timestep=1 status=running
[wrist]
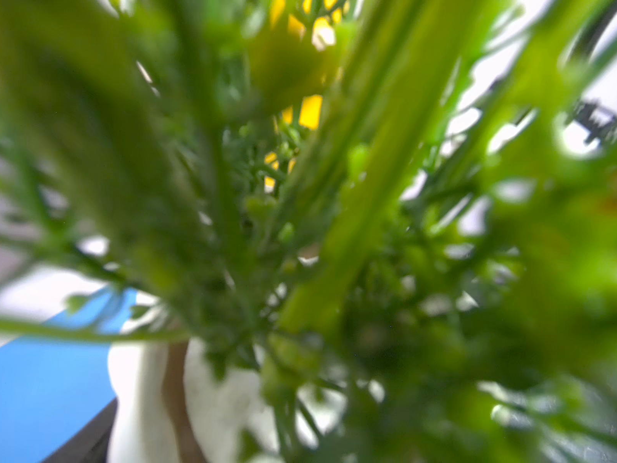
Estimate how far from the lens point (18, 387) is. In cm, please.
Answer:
26.8
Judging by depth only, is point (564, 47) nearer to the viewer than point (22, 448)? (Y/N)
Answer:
Y
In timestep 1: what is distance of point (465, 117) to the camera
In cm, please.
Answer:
6.1
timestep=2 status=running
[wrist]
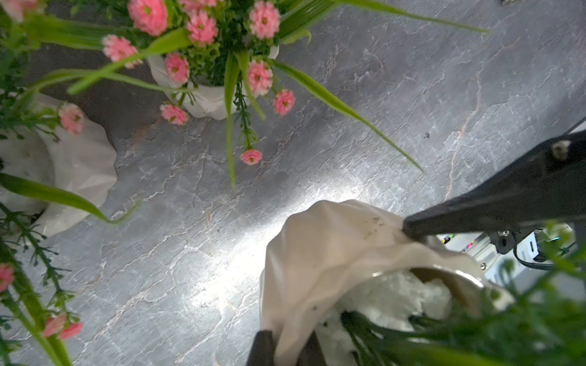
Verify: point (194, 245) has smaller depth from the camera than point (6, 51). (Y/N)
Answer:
N
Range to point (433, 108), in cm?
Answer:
31.6
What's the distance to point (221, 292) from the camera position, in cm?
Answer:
25.5
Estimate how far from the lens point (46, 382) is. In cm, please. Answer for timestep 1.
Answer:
27.1
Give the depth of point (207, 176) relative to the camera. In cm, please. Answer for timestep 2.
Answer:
24.2
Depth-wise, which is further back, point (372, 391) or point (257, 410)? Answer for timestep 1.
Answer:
point (257, 410)
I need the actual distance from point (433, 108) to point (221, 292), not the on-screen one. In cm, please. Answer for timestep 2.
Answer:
29.6
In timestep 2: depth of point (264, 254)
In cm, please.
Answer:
26.6
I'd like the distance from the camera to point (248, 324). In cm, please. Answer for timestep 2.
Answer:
26.7
